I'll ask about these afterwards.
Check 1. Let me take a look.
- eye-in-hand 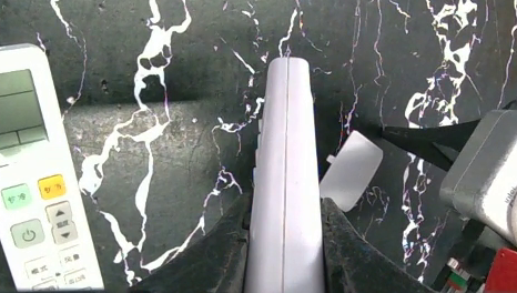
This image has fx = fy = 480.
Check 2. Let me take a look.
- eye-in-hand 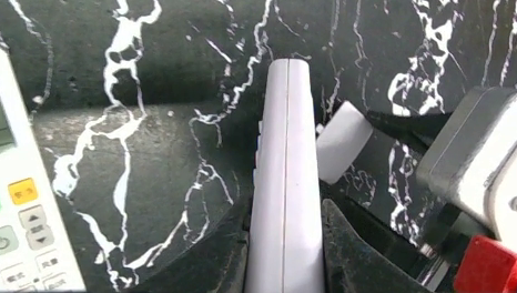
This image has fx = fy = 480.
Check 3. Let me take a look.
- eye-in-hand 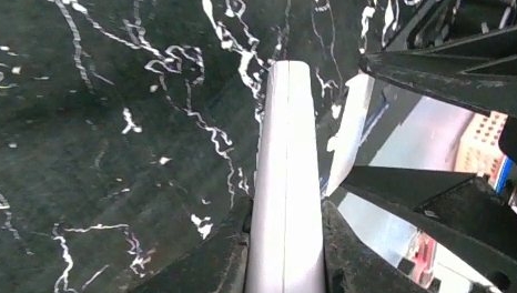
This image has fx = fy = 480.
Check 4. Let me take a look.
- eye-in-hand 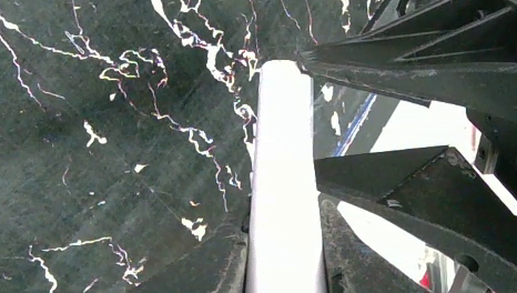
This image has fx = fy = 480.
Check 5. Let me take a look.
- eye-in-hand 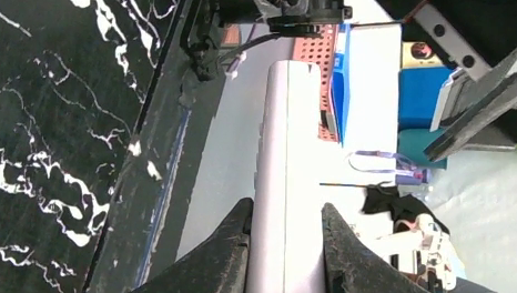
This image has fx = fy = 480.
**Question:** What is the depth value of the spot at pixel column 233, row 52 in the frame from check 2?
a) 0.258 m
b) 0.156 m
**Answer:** a

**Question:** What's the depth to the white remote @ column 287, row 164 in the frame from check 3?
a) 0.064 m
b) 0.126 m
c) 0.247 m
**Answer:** b

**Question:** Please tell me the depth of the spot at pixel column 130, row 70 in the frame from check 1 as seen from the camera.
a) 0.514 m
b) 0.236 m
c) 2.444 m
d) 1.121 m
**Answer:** b

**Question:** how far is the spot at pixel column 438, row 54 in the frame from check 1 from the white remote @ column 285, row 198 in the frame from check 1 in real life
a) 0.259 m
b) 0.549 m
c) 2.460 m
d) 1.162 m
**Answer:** a

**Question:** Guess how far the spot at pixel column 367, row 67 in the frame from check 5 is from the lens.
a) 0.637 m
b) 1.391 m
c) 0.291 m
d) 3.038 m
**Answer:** d

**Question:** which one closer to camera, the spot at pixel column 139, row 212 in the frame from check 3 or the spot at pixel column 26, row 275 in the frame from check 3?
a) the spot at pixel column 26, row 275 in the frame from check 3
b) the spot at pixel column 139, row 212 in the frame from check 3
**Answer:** a

